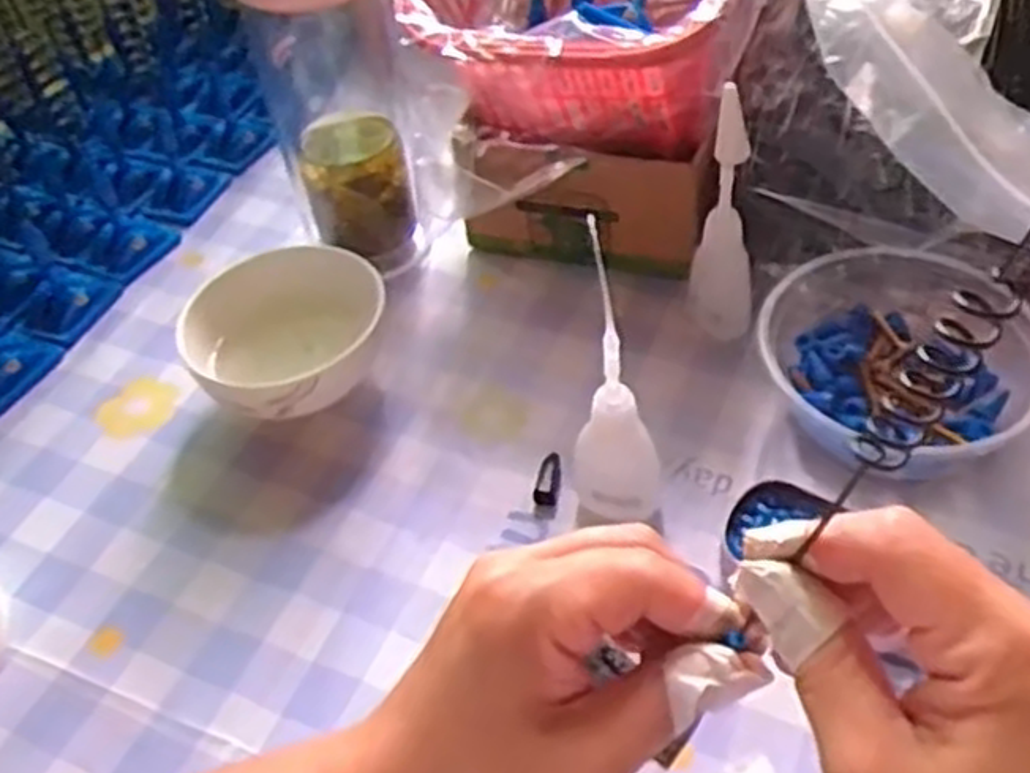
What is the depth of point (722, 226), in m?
0.448
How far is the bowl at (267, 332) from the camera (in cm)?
46.2
